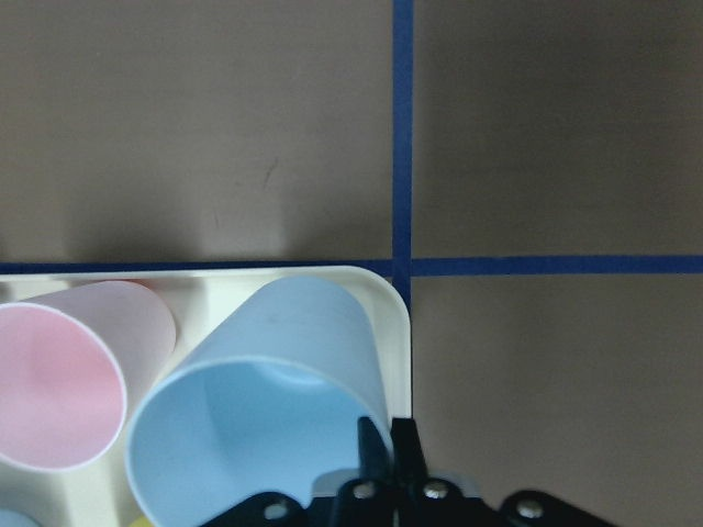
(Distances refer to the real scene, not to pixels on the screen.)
dist the spot at pixel [367, 436] to the spot at pixel [124, 248]	19.4 cm
true distance the spot at pixel [44, 253] to the spot at pixel [344, 67]	19.1 cm
Distance (the spot at pixel [372, 290], the spot at pixel [412, 57])	12.0 cm
camera-nearest of the spot at pixel [344, 67] and the spot at pixel [367, 436]	The spot at pixel [367, 436]
the spot at pixel [44, 253] depth value	28.0 cm
the spot at pixel [412, 57] distance from lens	25.2 cm
